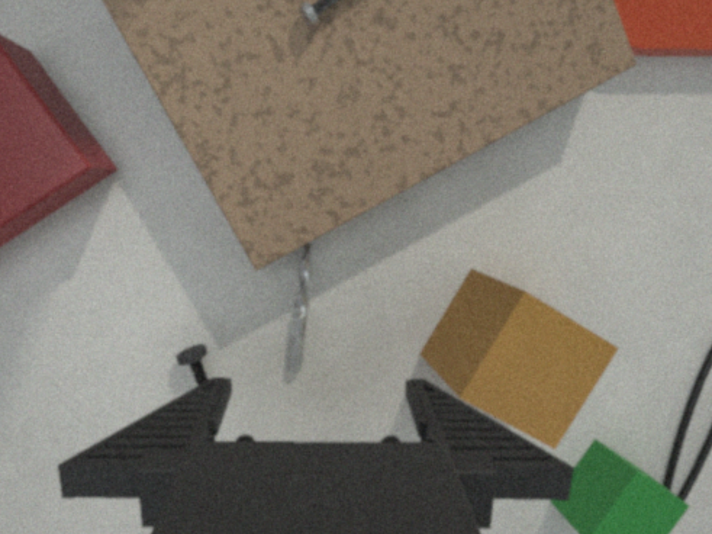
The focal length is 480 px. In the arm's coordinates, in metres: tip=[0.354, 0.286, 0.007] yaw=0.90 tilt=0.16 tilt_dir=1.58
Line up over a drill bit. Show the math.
Drill bit: at (300, 312)
Going straight down, the gripper lands at: (301, 325)
Error right in the picture ≈ -0.001 m
Error up in the picture ≈ 0.006 m
Picture right, in the arm's axes = (cos(yaw), sin(yaw)) = (cos(0.90), sin(0.90)) = (0.622, 0.783)
Picture up, in the arm's axes = (-sin(yaw), cos(yaw)) = (-0.783, 0.622)
Move = error right · picture right + error up · picture up = -0.001 · (0.622, 0.783) + 0.006 · (-0.783, 0.622) = (-0.005, 0.003) m
New position = tip + move = (0.354, 0.286) + (-0.005, 0.003) = (0.349, 0.289) m
Distance to move = √((-0.005)² + 0.003²) = 0.006 m
Already lined up (within 0.02 m)? 0.006 < 0.02, so yes
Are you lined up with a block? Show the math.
Block: at (516, 357)
Going straight down, the gripper lands at: (301, 325)
Error right in the picture ≈ 0.087 m
Error up in the picture ≈ -0.004 m
Picture right, in the arm's axes = (cos(yaw), sin(yaw)) = (cos(0.90), sin(0.90)) = (0.622, 0.783)
Picture up, in the arm's axes = (-sin(yaw), cos(yaw)) = (-0.783, 0.622)
Move = error right · picture right + error up · picture up = 0.087 · (0.622, 0.783) + (-0.004) · (-0.783, 0.622) = (0.057, 0.066) m
New position = tip + move = (0.354, 0.286) + (0.057, 0.066) = (0.411, 0.352) m
Distance to move = √(0.057² + 0.066²) = 0.087 m
Lined up (within 0.02 m)? 0.087 ≥ 0.02, so no
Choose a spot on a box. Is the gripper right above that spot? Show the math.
Box: at (385, 57)
Going straight down, the gripper lands at: (301, 325)
Error right in the picture ≈ 0.032 m
Error up in the picture ≈ 0.121 m
Picture right, in the arm's axes = (cos(yaw), sin(yaw)) = (cos(0.90), sin(0.90)) = (0.622, 0.783)
Picture up, in the arm's axes = (-sin(yaw), cos(yaw)) = (-0.783, 0.622)
Move = error right · picture right + error up · picture up = 0.032 · (0.622, 0.783) + 0.121 · (-0.783, 0.622) = (-0.075, 0.100) m
New position = tip + move = (0.354, 0.286) + (-0.075, 0.100) = (0.279, 0.386) m
Distance to move = √((-0.075)² + 0.100²) = 0.125 m
Lined up (within 0.02 m)? 0.125 ≥ 0.02, so no
